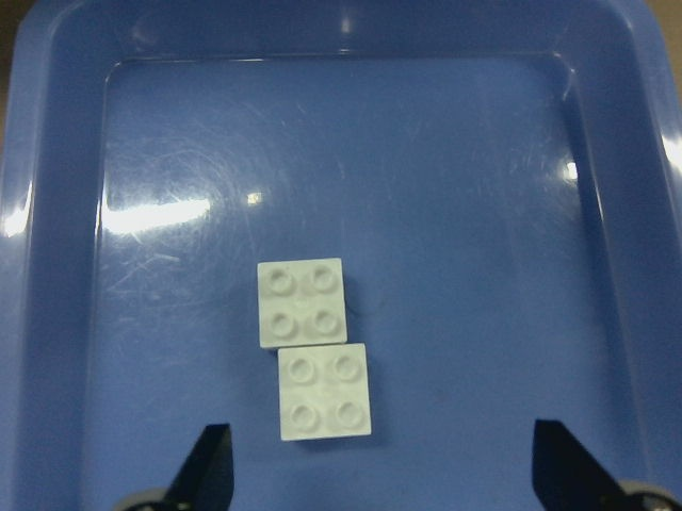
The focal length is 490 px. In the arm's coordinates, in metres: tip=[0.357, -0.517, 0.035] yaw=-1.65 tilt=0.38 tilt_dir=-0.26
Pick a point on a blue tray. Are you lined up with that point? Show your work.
Blue tray: pixel (480, 151)
Going straight down, the gripper lands at: (369, 430)
Gap right in the picture ≈ 0.053 m
Gap up in the picture ≈ 0.118 m
Picture right, in the arm's axes = (cos(yaw), sin(yaw)) = (cos(-1.65), sin(-1.65)) = (-0.079, -0.997)
Picture up, in the arm's axes = (-sin(yaw), cos(yaw)) = (0.997, -0.079)
Move = gap right * picture right + gap up * picture up = 0.053 * (-0.079, -0.997) + 0.118 * (0.997, -0.079) = (0.113, -0.062) m
Goal = tip + move = (0.357, -0.517) + (0.113, -0.062) = (0.470, -0.579) m
Length of the move = sqrt(0.113^2 + (-0.062)^2) = 0.129 m
Lined up (within 0.02 m)? 0.129 >= 0.02, so no
